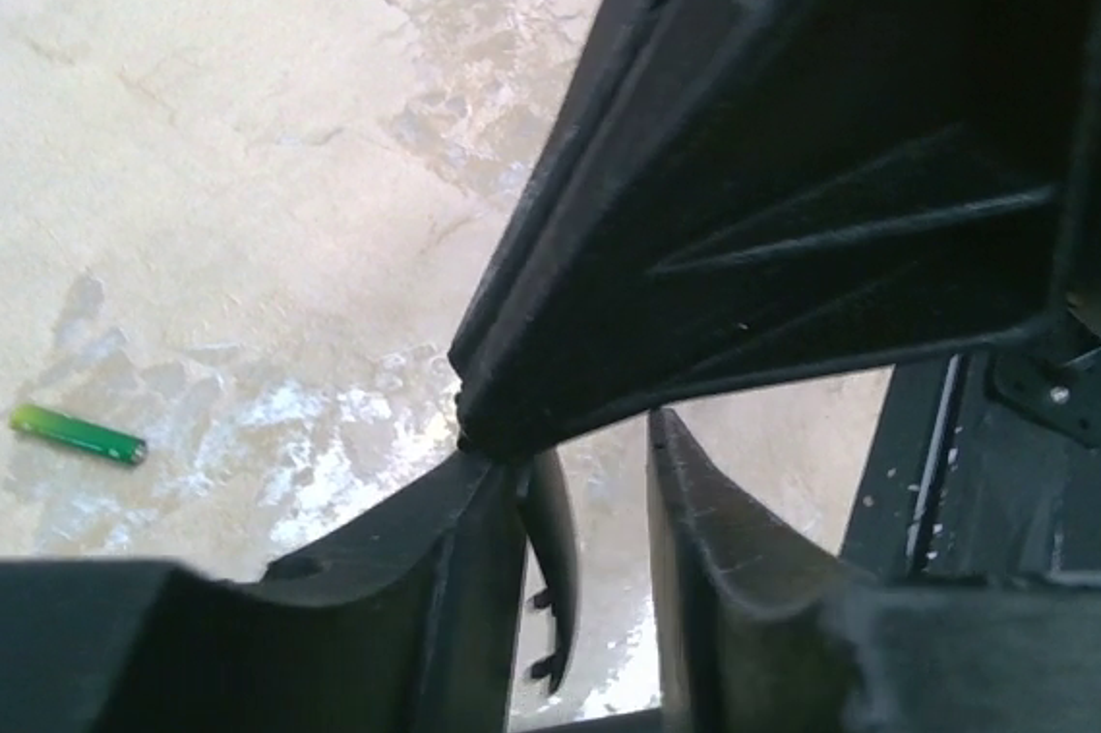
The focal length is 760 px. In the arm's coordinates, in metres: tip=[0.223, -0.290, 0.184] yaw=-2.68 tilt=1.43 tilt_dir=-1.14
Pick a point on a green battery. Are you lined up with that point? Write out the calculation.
Green battery: pixel (28, 418)
Spot straight below the gripper: (589, 422)
Error right in the picture: about -0.174 m
Error up in the picture: about 0.050 m
Picture right, in the arm's axes = (cos(yaw), sin(yaw)) = (cos(-2.68), sin(-2.68)) = (-0.895, -0.445)
Picture up, in the arm's axes = (-sin(yaw), cos(yaw)) = (0.445, -0.895)
Move = error right * picture right + error up * picture up = -0.174 * (-0.895, -0.445) + 0.050 * (0.445, -0.895) = (0.178, 0.033) m
New position = tip + move = (0.223, -0.290) + (0.178, 0.033) = (0.401, -0.257) m
Length of the move = sqrt(0.178^2 + 0.033^2) = 0.181 m
Lined up (within 0.02 m)? 0.181 >= 0.02, so no
